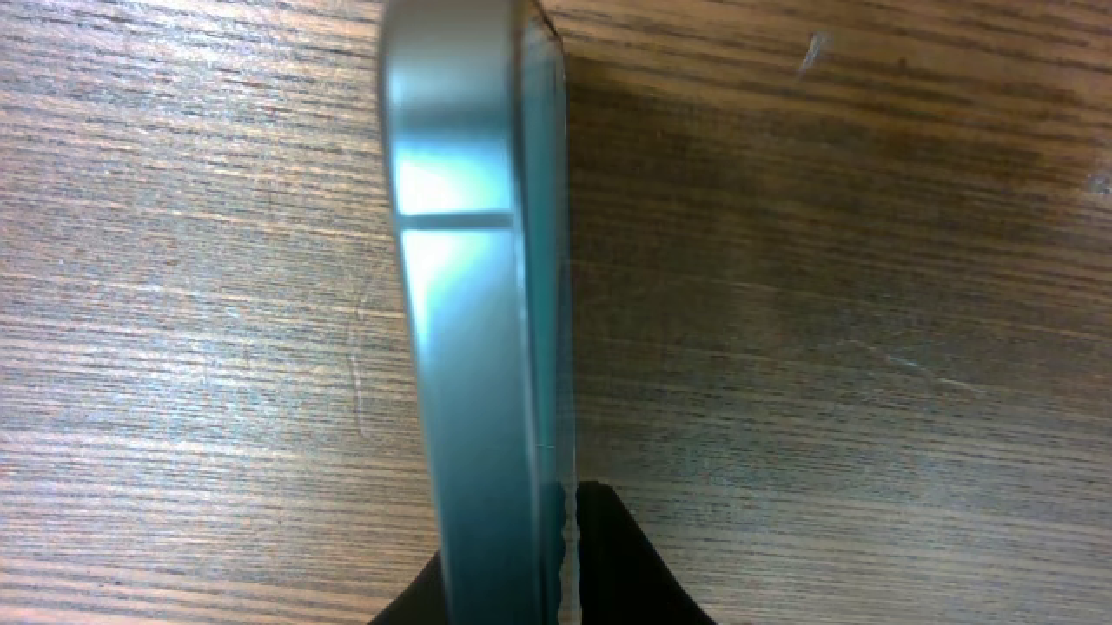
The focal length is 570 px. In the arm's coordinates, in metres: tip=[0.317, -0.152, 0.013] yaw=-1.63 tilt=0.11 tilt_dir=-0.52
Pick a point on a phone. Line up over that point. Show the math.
Phone: at (473, 98)
Spot straight below the gripper: (547, 441)
Error right in the picture ≈ -0.008 m
Error up in the picture ≈ 0.065 m
Picture right, in the arm's axes = (cos(yaw), sin(yaw)) = (cos(-1.63), sin(-1.63)) = (-0.059, -0.998)
Picture up, in the arm's axes = (-sin(yaw), cos(yaw)) = (0.998, -0.059)
Move = error right × picture right + error up × picture up = -0.008 × (-0.059, -0.998) + 0.065 × (0.998, -0.059) = (0.065, 0.004) m
Goal = tip + move = (0.317, -0.152) + (0.065, 0.004) = (0.382, -0.148) m
Length of the move = √(0.065² + 0.004²) = 0.065 m
Lined up before the move (within 0.02 m)? 0.065 ≥ 0.02, so no
